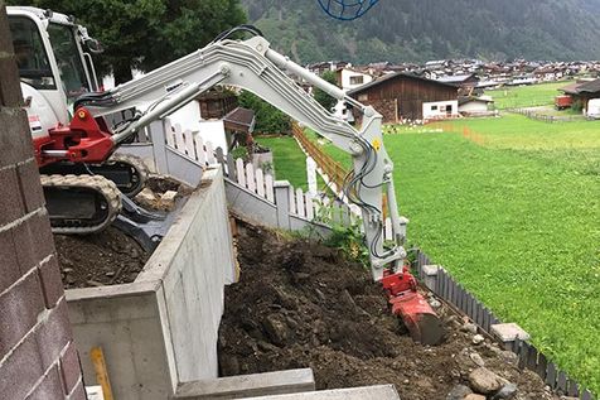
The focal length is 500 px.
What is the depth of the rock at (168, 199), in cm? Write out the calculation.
Opposite edges: (169, 190), (169, 209)
Real size ≈ 33.7 cm
Apparent size = 209 − 190 = 19 px
Distance = focal length × real size ÷ apparent size = 500 × 33.7 ÷ 19 = 886.8 cm
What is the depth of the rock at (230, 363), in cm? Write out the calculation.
Opposite edges: (226, 353), (226, 376)
Real size ≈ 25.0 cm
Apparent size = 376 − 353 = 23 px
Distance = focal length × real size ÷ apparent size = 500 × 25.0 ÷ 23 = 543.5 cm
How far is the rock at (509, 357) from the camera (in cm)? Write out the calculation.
Opposite edges: (500, 351), (518, 360)
Real size ≈ 26.4 cm
Apparent size = √((518 − 500)² + (360 − 351)²) = 20 px
Distance = focal length × real size ÷ apparent size = 500 × 26.4 ÷ 20 = 660.0 cm
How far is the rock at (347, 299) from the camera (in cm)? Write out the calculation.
Opposite edges: (343, 289), (355, 309)
Real size ≈ 33.9 cm
Apparent size = √((355 − 343)² + (309 − 289)²) = 23 px
Distance = focal length × real size ÷ apparent size = 500 × 33.9 ÷ 23 = 737.0 cm
